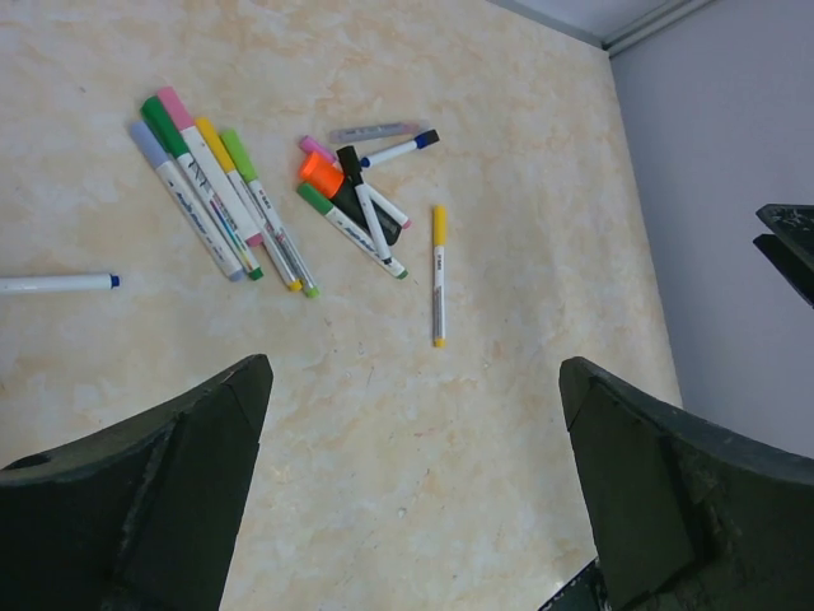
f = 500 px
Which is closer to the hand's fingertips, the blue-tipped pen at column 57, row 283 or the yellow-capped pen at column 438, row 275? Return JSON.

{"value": "blue-tipped pen"}

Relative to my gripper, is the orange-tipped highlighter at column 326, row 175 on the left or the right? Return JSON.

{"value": "left"}

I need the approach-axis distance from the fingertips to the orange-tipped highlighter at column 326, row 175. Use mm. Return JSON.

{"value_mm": 264}

